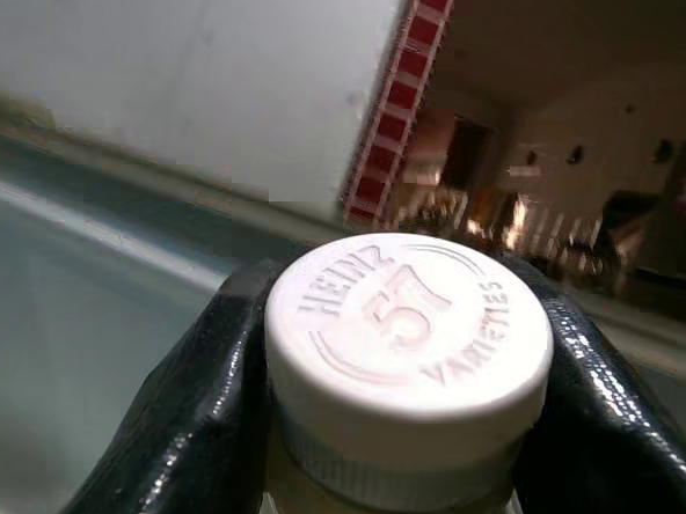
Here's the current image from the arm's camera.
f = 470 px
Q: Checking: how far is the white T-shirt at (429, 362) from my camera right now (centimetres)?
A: not visible
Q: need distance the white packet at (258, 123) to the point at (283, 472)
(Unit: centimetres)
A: not in the image
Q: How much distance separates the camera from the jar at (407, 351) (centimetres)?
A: 5.9 centimetres
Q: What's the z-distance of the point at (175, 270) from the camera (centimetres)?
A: 21.7 centimetres
